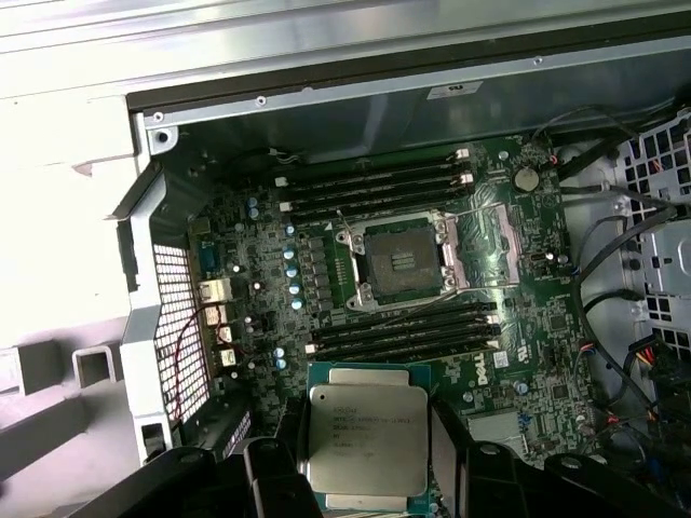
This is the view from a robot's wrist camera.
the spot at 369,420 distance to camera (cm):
15
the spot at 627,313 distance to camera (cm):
37
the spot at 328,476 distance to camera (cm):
15
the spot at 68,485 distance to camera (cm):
36
